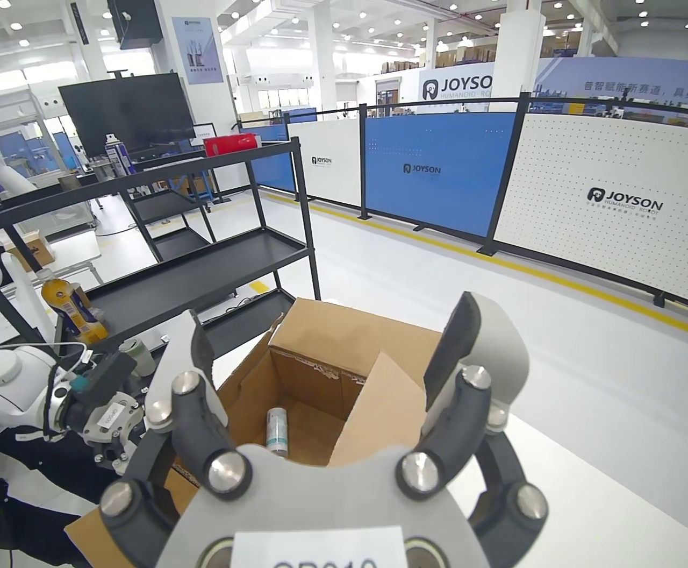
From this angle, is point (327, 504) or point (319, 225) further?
point (319, 225)

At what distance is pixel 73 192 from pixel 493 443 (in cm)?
73.9

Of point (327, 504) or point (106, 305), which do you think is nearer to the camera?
point (327, 504)

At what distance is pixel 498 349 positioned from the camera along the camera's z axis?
0.081 metres

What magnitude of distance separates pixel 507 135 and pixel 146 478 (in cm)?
249.0

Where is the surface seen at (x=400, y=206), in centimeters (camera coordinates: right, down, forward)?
(68.2, -84.9, 279.8)

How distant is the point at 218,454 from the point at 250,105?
537.2 cm

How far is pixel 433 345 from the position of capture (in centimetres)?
43.5

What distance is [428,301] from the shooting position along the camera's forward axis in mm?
1772

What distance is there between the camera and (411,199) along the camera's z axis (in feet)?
8.713

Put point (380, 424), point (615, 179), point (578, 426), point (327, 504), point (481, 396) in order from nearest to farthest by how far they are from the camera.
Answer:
point (327, 504), point (481, 396), point (380, 424), point (578, 426), point (615, 179)

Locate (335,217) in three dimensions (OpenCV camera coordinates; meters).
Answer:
(-0.024, -0.852, 3.262)

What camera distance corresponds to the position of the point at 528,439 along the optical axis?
0.454 m

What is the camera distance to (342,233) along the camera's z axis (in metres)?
2.822

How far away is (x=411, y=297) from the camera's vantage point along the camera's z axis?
1.815 metres

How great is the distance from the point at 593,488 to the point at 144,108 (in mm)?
4439

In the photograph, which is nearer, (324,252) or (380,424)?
(380,424)

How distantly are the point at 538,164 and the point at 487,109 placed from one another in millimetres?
604

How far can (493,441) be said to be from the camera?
0.263ft

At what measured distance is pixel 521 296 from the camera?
173.1 centimetres

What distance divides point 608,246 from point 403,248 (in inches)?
57.70

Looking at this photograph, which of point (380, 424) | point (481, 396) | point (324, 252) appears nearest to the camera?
point (481, 396)

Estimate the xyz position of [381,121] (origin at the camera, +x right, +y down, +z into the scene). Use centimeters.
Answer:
(43.8, -163.1, 250.0)
